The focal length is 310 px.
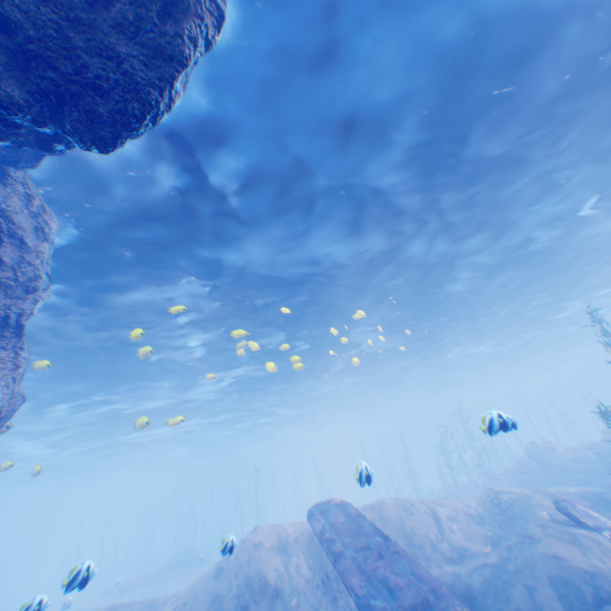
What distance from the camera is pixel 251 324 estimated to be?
56.1 feet

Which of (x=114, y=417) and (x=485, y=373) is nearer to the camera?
(x=114, y=417)

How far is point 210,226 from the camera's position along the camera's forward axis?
34.6ft

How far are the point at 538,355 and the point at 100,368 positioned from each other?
164ft

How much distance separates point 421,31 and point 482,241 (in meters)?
10.4

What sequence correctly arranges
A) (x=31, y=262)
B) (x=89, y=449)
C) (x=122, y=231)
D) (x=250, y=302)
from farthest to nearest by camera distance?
1. (x=89, y=449)
2. (x=250, y=302)
3. (x=122, y=231)
4. (x=31, y=262)

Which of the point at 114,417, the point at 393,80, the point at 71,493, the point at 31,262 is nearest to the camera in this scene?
the point at 31,262

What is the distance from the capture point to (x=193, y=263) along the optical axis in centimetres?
1196

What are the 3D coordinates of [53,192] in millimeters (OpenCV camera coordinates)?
(-6896, -3101, 8375)

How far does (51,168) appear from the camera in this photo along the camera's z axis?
7.84m

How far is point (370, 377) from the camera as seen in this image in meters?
32.7

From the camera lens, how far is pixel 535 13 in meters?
7.18

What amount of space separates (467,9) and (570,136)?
666cm

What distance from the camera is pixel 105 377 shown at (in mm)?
18969

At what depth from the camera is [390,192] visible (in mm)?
10961

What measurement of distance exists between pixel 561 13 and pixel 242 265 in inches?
455

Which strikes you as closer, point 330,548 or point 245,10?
point 245,10

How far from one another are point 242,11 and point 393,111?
440cm

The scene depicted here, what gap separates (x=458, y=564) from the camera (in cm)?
913

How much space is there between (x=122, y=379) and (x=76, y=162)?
15761mm

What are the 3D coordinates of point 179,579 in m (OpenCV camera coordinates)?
(-10.69, 23.12, 25.83)

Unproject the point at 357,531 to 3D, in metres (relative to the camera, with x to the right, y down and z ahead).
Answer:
(1.62, 7.04, 9.52)

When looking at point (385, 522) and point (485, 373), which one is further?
point (485, 373)
